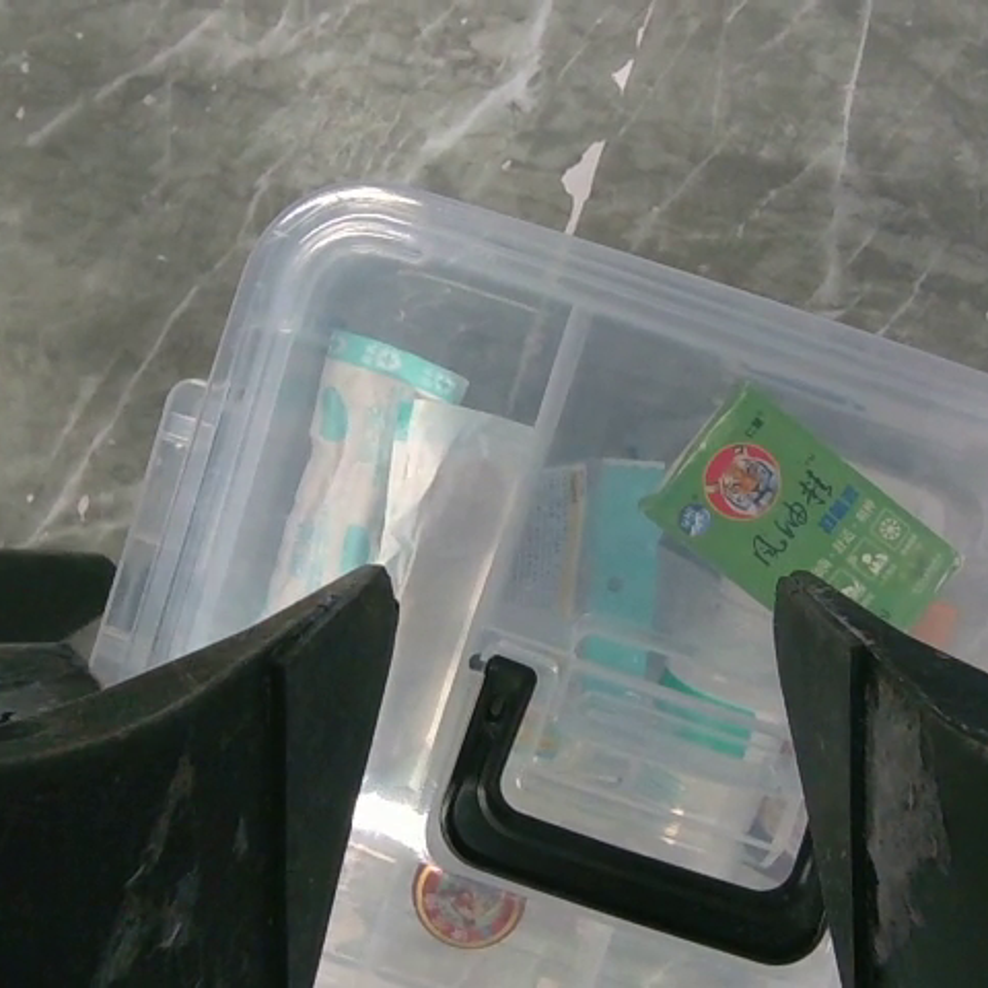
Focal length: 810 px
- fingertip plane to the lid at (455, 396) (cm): 3.3
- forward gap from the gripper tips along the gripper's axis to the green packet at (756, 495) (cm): 1.8
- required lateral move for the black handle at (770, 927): right
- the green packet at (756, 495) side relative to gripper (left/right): right
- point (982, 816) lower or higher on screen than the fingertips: lower
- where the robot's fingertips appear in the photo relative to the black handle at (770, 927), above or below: above
